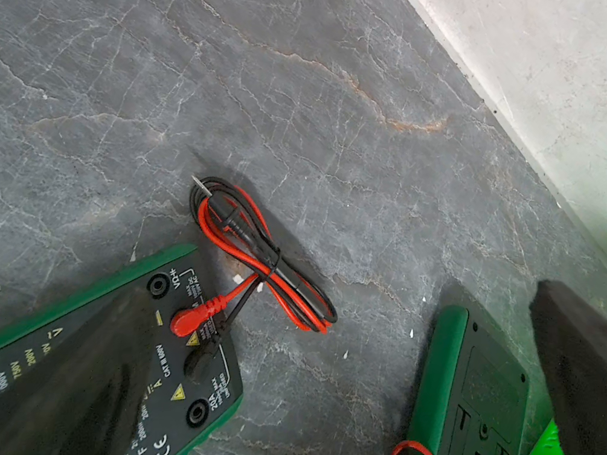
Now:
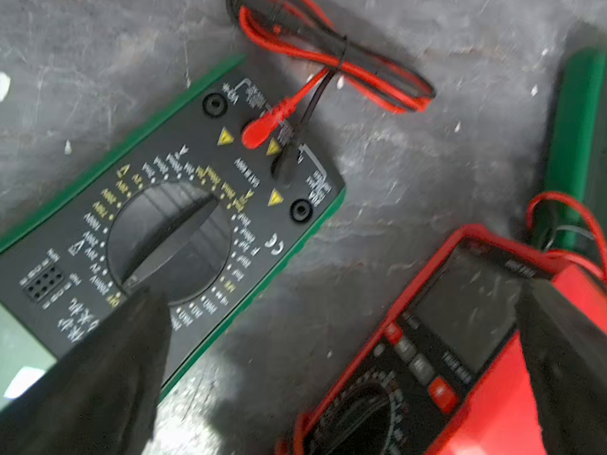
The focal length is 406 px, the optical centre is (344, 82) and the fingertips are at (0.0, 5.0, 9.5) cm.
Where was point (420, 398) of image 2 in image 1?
out of view
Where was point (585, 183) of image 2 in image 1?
[441, 437]
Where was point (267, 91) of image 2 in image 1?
[204, 283]
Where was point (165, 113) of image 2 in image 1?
[113, 283]
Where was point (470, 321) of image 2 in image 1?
out of view
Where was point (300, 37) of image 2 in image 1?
[244, 240]
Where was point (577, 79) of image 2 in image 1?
[444, 332]
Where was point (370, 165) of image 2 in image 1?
[264, 377]
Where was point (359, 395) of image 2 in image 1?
out of view
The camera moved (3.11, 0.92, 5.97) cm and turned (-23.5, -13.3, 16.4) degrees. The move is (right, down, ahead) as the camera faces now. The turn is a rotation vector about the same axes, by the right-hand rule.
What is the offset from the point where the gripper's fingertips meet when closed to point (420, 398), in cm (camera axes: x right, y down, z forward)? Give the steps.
Same point in image 1: out of view, so can't triangulate
Depth by eye ≈ 15.3 cm
Right of the camera ≈ 2.9 cm
Down from the camera ≈ 11.2 cm
Offset = (right, down, depth) − fingertips = (2.9, 11.2, 15.3) − (0.0, 5.0, 9.5) = (2.9, 6.2, 5.8) cm
Between the fingers? no
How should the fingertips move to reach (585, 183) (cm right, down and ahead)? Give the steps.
Same point in image 1: (441, 437)
Lens distortion: small
With the camera's turn undone = (441, 437) rotated by (23.5, 13.3, -16.4) degrees = (581, 186)
Shift in x = 581 − 585 = -4 px, too small to triangulate
Depth by eye ≈ 21.5 cm
Right of the camera ≈ 12.8 cm
Down from the camera ≈ 5.0 cm
Offset = (right, down, depth) − fingertips = (12.8, 5.0, 21.5) − (0.0, 5.0, 9.5) = (12.8, 0.0, 12.0) cm
Between the fingers? no
